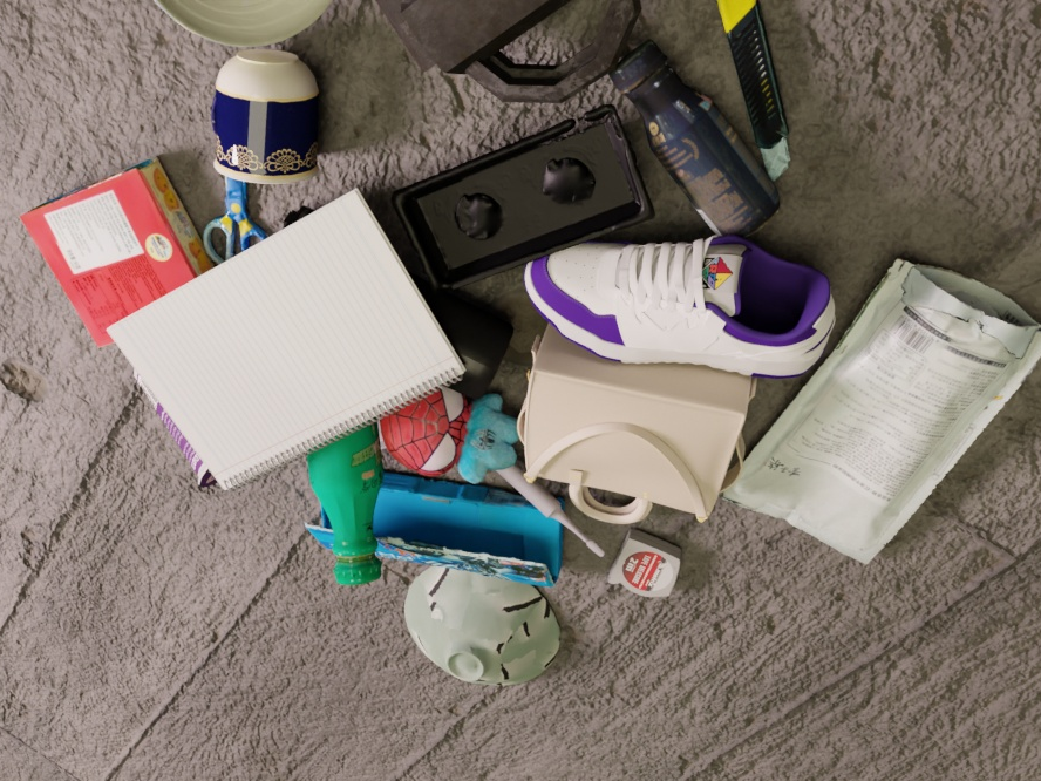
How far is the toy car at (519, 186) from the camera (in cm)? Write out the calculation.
Edge pixels: (414, 247), (635, 157)
Actual size ≈ 18.8 cm
Apparent size = √((635 - 414)² + (247 - 157)²) = 239 px
Focal length ≈ 1080 px
Distance = focal length · actual size / apparent size = 1080 · 18.8 / 239 = 85.0 cm
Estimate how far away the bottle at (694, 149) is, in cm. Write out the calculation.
Edge pixels: (625, 55), (760, 226)
Actual size ≈ 16.2 cm
Apparent size = √((760 - 625)² + (226 - 55)²) = 218 px
Distance = focal length · actual size / apparent size = 1080 · 16.2 / 218 = 80.3 cm
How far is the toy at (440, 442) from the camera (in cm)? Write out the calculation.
Edge pixels: (378, 426), (519, 441)
Actual size ≈ 12.7 cm
Apparent size = √((519 - 378)² + (441 - 426)²) = 142 px
Distance = focal length · actual size / apparent size = 1080 · 12.7 / 142 = 96.6 cm
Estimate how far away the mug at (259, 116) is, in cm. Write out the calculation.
Edge pixels: (265, 48), (265, 183)
Actual size ≈ 11.0 cm
Apparent size = 183 - 48 = 135 px
Distance = focal length · actual size / apparent size = 1080 · 11.0 / 135 = 88.0 cm
